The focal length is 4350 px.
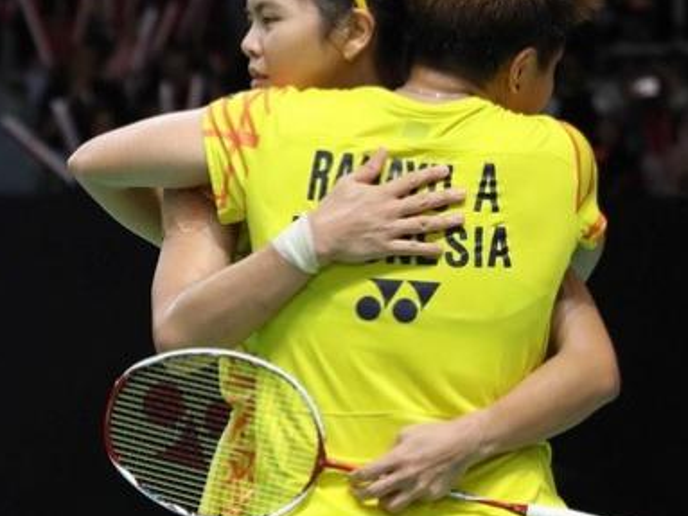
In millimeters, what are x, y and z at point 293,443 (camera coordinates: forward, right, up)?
(5894, -68, -251)

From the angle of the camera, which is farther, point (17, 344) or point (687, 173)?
point (687, 173)

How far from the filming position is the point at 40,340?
1584cm

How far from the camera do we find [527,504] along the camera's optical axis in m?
6.01

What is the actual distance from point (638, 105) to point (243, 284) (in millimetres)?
15017

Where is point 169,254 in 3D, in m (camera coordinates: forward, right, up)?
(6.21, -0.25, 0.01)

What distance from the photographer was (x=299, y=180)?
5.96 metres

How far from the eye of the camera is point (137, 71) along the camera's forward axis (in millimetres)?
22434

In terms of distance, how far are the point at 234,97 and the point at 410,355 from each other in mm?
481

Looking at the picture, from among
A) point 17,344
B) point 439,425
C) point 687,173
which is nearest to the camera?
point 439,425

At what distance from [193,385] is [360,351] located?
0.32 m

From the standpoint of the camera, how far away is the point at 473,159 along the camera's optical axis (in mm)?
5925

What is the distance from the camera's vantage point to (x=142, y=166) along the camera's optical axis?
19.9ft

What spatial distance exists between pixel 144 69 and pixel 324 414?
54.3 feet

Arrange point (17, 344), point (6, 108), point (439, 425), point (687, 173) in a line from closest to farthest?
point (439, 425)
point (17, 344)
point (687, 173)
point (6, 108)

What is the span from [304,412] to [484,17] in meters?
0.60

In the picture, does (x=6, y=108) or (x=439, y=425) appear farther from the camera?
(x=6, y=108)

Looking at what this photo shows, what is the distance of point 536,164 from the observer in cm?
597

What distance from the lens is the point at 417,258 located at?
588 centimetres

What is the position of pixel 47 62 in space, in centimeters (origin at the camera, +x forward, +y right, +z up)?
(2344, -160, 106)

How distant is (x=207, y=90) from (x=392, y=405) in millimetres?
15510

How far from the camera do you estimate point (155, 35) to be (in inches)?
947

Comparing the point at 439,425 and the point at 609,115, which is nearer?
the point at 439,425
